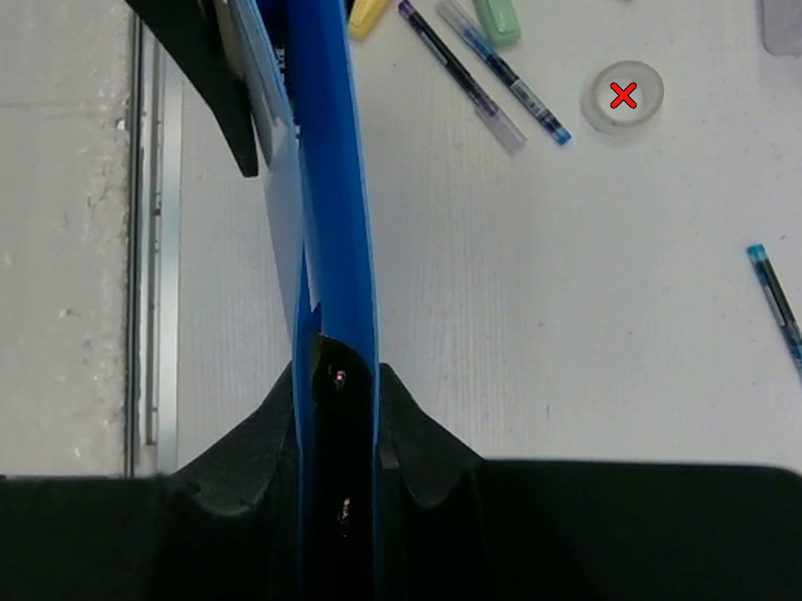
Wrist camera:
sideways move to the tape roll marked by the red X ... Right 21.0 cm.
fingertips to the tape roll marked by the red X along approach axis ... 31.1 cm.
